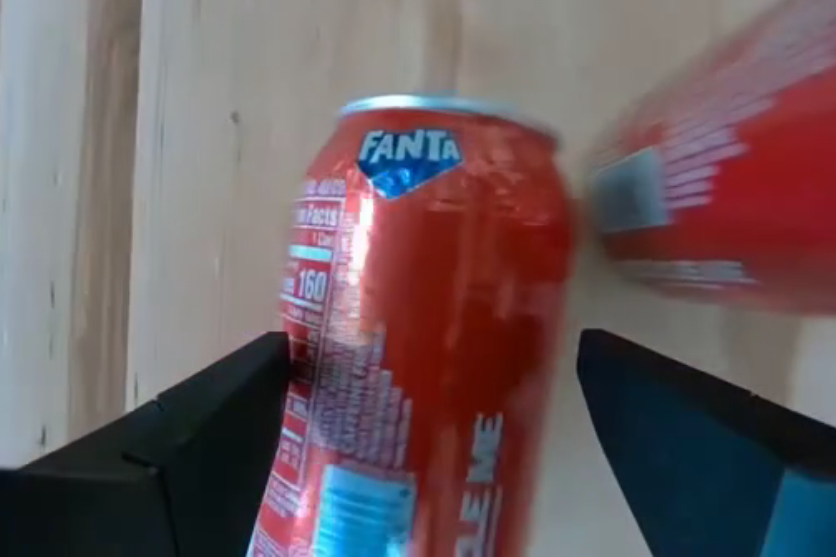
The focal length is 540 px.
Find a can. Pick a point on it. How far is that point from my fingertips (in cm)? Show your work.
Where the fingertips would meet: pixel (439, 357), depth ≈ 11.0 cm
Can: pixel (428, 251), depth ≈ 9.7 cm
Ahead = object depth − fingertip depth = 9.7 − 11.0 = -1.3 cm
Right of the fingertips ≈ -0.3 cm
Down from the fingertips ≈ -2.1 cm
Straight-line distance = √(ahead² + right² + down²) = √((-1.3)² + (-0.3)² + (-2.1)²) = 2.5 cm
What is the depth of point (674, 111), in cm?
11.0
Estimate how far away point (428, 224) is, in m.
0.10
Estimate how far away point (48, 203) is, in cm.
16.5
